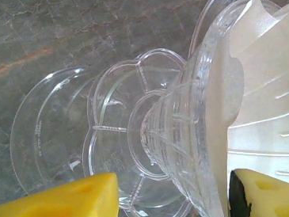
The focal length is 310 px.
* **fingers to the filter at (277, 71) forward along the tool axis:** 0.07 m
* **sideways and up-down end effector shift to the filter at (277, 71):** Right: 0.05 m, up: 0.00 m
